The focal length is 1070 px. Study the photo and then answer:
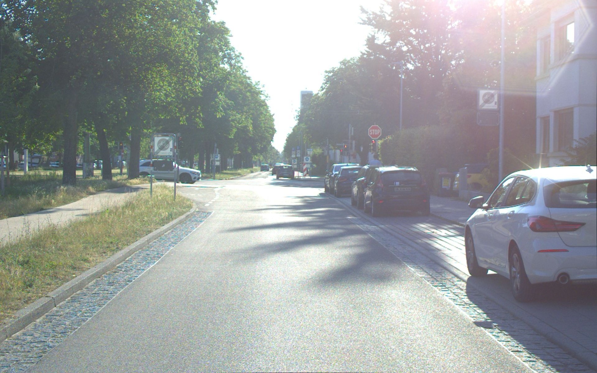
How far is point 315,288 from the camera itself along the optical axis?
12501 mm

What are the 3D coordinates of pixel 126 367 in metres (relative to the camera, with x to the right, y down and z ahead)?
(-1.23, 1.33, 7.72)

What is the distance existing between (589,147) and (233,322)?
979 inches

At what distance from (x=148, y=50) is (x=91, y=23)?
16.2 ft

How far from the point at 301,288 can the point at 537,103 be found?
3524 cm

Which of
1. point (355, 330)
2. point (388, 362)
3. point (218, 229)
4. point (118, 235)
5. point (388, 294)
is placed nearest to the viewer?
point (388, 362)

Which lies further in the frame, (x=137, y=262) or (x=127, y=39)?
(x=127, y=39)

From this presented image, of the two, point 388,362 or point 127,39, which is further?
point 127,39

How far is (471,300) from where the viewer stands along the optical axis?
1205 cm

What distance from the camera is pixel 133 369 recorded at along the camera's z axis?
25.1ft

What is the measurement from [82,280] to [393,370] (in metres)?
5.79

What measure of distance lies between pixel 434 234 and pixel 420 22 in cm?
4421

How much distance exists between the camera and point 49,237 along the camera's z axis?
57.2ft

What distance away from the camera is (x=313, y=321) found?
10.0 metres

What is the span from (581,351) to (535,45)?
37.8 metres

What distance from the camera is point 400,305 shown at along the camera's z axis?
36.7ft

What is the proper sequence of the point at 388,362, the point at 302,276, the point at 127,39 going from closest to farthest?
the point at 388,362
the point at 302,276
the point at 127,39

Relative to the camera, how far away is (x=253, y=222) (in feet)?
82.1

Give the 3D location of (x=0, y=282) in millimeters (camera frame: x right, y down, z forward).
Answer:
(-3210, 1075, 11537)

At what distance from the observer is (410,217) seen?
29226mm

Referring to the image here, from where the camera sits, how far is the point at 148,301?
37.3ft

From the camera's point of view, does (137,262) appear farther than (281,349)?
Yes

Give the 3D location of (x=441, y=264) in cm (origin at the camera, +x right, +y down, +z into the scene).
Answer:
(222, 124, 1635)
